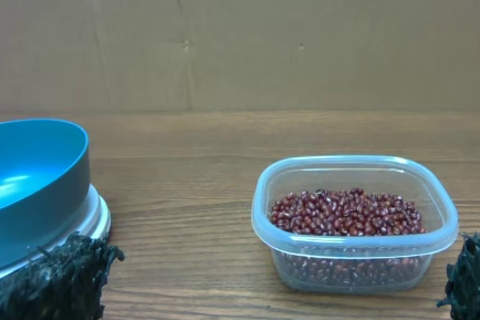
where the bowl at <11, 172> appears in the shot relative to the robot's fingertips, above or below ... above
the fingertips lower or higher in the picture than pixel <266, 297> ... higher
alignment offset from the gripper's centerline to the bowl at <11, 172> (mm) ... 283 left; 126 down
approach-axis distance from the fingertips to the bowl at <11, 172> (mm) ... 239
